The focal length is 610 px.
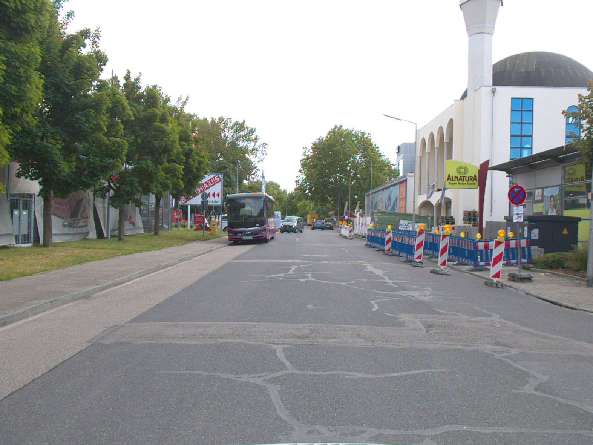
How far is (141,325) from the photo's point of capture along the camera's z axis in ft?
29.2

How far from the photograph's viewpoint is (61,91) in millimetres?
21752

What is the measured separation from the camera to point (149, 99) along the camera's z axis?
3214cm

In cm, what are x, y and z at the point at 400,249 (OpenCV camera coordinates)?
(470, 115, 2757)

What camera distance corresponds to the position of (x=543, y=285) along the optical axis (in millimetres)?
17023

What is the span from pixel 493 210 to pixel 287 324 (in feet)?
137

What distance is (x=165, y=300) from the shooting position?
11.9m

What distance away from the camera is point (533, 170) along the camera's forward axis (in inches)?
1385

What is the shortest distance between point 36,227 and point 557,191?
1013 inches

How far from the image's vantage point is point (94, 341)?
7.85m

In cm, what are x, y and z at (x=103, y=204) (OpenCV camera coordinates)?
(-1152, -99, 3625)

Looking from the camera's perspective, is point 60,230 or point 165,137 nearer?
point 60,230

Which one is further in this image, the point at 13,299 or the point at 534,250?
the point at 534,250

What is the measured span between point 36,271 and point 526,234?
772 inches

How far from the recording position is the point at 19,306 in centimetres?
1045

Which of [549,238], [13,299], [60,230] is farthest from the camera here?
[60,230]

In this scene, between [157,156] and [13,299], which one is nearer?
[13,299]

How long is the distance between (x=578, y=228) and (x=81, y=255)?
22563mm

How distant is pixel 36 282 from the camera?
45.1ft

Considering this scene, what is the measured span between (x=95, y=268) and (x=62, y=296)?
597 cm

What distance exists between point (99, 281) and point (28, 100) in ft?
14.3

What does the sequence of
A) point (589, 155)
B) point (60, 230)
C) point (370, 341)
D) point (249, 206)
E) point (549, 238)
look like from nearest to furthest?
point (370, 341) → point (589, 155) → point (549, 238) → point (60, 230) → point (249, 206)

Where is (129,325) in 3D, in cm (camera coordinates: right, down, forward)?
(-247, 145, 898)
